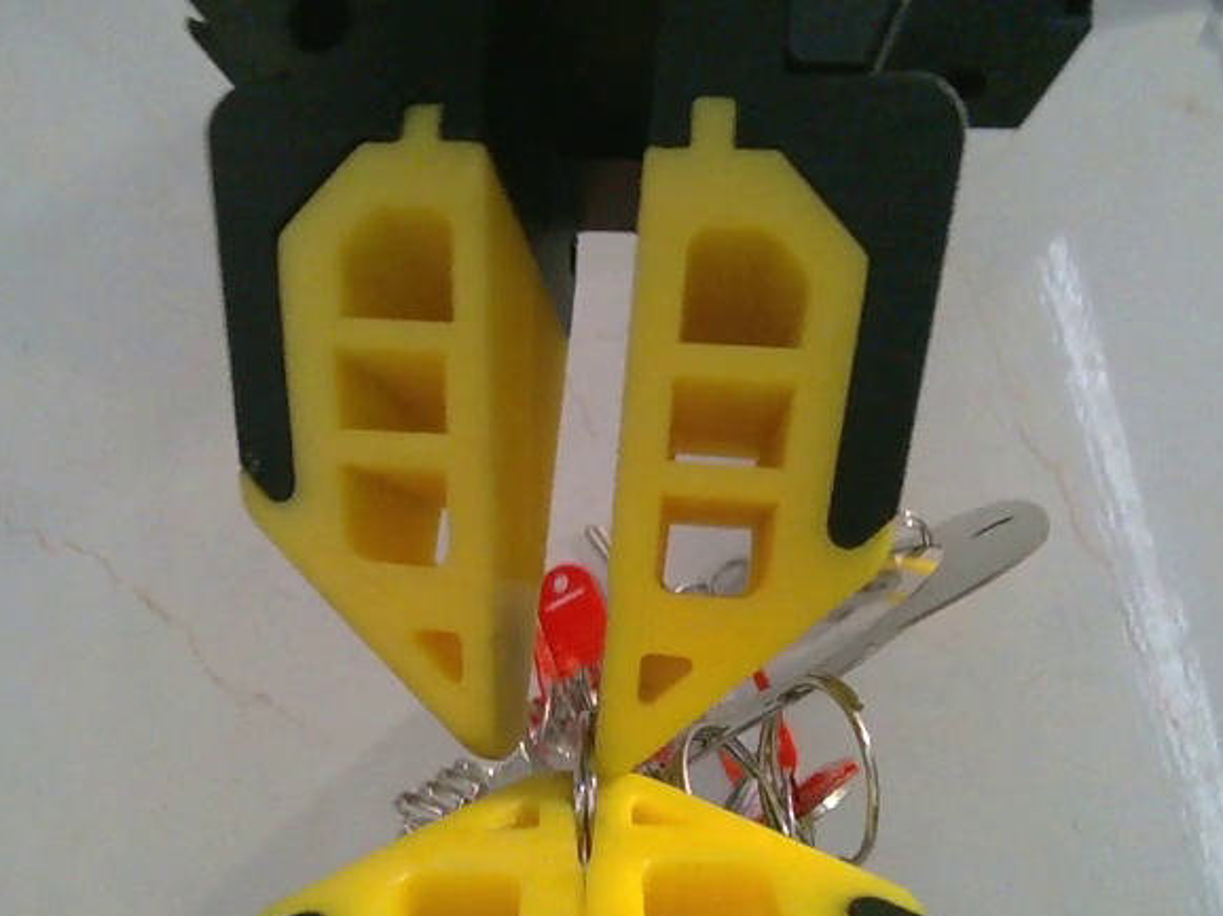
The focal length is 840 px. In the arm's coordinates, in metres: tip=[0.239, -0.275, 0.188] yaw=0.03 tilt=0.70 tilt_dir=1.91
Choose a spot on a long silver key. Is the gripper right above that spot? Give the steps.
Long silver key: pixel (955, 551)
Where the gripper would land: (729, 734)
Offset right in the picture ≈ 0.071 m
Offset up in the picture ≈ 0.053 m
Picture right, in the arm's axes = (cos(yaw), sin(yaw)) = (cos(0.03), sin(0.03)) = (1.000, 0.030)
Picture up, in the arm's axes = (-sin(yaw), cos(yaw)) = (-0.030, 1.000)
Move = offset right × picture right + offset up × picture up = 0.071 × (1.000, 0.030) + 0.053 × (-0.030, 1.000) = (0.069, 0.055) m
New position = tip + move = (0.239, -0.275) + (0.069, 0.055) = (0.308, -0.220) m
Distance to move = √(0.069² + 0.055²) = 0.088 m
Lined up (within 0.02 m)? 0.088 ≥ 0.02, so no
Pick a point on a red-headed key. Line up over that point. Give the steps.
Red-headed key: pixel (570, 623)
Where the gripper would land: (729, 734)
Offset right in the picture ≈ -0.046 m
Offset up in the picture ≈ 0.035 m
Picture right, in the arm's axes = (cos(yaw), sin(yaw)) = (cos(0.03), sin(0.03)) = (1.000, 0.030)
Picture up, in the arm's axes = (-sin(yaw), cos(yaw)) = (-0.030, 1.000)
Move = offset right × picture right + offset up × picture up = -0.046 × (1.000, 0.030) + 0.035 × (-0.030, 1.000) = (-0.047, 0.034) m
New position = tip + move = (0.239, -0.275) + (-0.047, 0.034) = (0.192, -0.241) m
Distance to move = √((-0.047)² + 0.034²) = 0.058 m
Already lined up (within 0.02 m)? 0.058 ≥ 0.02, so no
